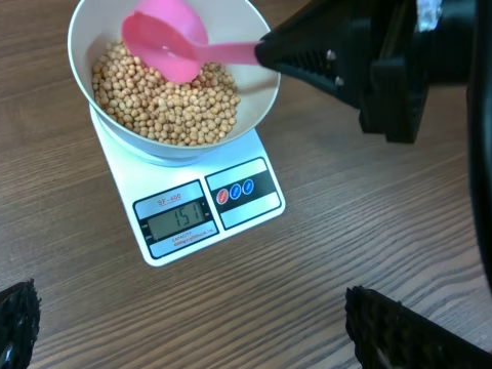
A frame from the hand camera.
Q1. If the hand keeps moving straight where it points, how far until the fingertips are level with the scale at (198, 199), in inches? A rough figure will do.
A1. 8 inches from the fingertips.

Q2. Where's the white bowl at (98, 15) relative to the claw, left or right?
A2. Confirmed: left.

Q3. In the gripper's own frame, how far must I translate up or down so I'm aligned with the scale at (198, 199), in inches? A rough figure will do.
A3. The TCP, moving up or down in the tool frame to center on the scale at (198, 199), needs to go 3 inches down.

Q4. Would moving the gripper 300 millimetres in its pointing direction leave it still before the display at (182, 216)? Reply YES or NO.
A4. NO.

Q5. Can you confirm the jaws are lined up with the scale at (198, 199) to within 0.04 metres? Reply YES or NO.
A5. NO.

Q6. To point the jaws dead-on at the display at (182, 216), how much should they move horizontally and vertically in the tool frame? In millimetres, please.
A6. The gripper should go 17 millimetres left and 91 millimetres down.

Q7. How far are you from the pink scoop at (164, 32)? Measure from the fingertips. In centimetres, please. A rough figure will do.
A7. The gap is 22 centimetres.

